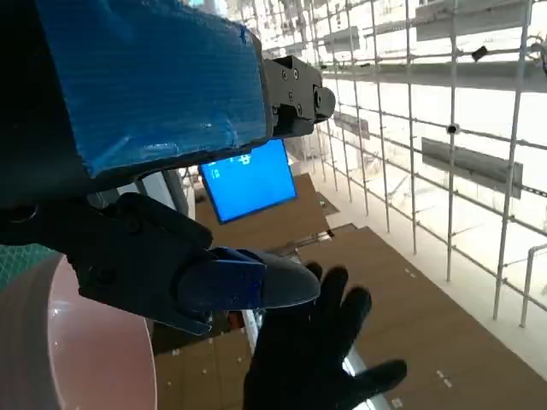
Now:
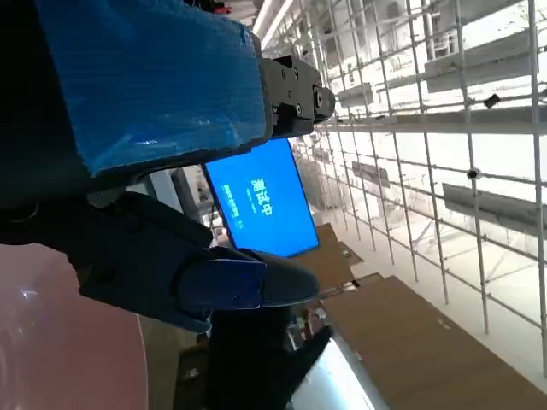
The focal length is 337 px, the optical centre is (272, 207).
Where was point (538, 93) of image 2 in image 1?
[526, 47]
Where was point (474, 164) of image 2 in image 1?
[455, 119]
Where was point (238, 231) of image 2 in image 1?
[214, 179]
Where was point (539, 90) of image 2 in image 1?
[528, 45]
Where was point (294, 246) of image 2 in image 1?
[271, 197]
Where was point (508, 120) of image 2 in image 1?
[493, 75]
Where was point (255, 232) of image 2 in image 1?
[233, 183]
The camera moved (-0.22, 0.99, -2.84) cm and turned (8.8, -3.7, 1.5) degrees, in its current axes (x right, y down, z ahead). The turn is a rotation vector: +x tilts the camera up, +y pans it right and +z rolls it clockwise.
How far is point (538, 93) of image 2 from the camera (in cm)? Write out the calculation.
In image 1: (526, 47)
Lens distortion: small
With the camera's turn undone = (526, 47) rotated by (-8.8, 3.7, -1.5) degrees = (541, 94)
Disparity in x = 541 - 538 = 3 px, too small to triangulate
Estimated depth ~ 234.3 cm
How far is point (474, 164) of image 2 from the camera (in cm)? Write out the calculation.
In image 1: (455, 119)
Lens distortion: small
With the camera's turn undone = (455, 119) rotated by (-8.8, 3.7, -1.5) degrees = (477, 165)
Disparity in x = 477 - 474 = 3 px, too small to triangulate
Estimated depth ~ 316.6 cm
